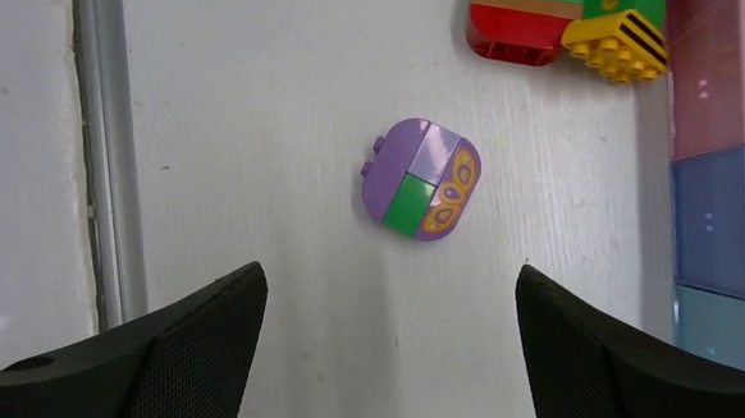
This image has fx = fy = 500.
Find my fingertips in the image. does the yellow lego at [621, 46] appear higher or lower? higher
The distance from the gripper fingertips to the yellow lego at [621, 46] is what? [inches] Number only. 7.7
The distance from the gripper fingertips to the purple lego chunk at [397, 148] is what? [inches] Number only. 5.8
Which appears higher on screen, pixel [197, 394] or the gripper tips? the gripper tips
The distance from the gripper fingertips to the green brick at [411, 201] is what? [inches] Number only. 5.3
